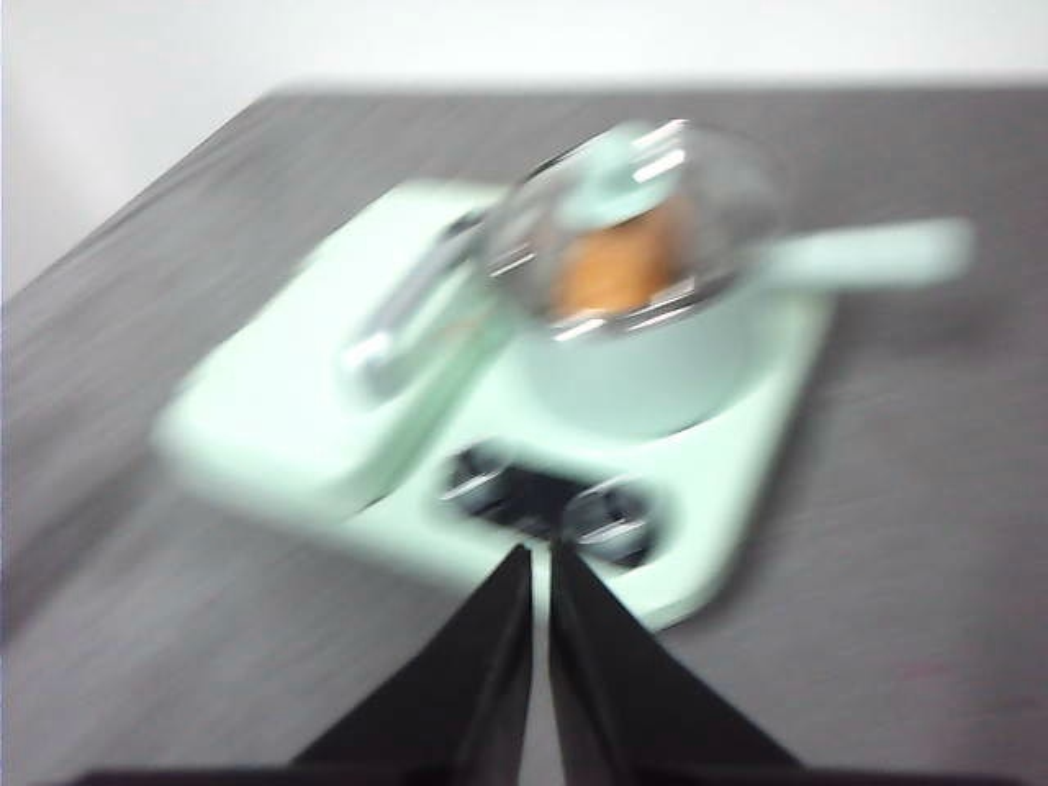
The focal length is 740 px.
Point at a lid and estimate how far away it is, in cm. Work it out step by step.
Position in the image: (627, 230)
Endpoints: (588, 142), (679, 317)
Apparent size = sqrt((679 - 588)^2 + (317 - 142)^2) = 197 px
Physical size: about 10.0 cm
Distance = focal length * physical size / apparent size = 740 * 10.0 / 197 = 37.6 cm
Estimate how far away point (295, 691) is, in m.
0.412
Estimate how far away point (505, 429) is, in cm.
43.4
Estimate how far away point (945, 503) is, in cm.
39.9
